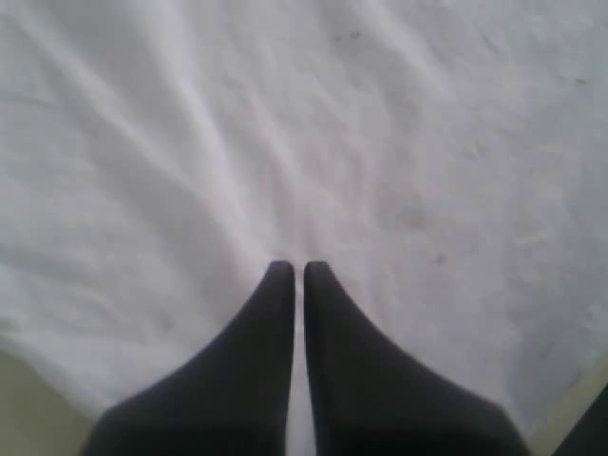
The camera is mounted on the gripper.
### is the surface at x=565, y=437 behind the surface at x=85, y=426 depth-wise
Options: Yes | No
Yes

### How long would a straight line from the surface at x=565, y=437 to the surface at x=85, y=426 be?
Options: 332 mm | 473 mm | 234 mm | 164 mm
234 mm

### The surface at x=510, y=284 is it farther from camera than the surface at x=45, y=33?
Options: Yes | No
Yes

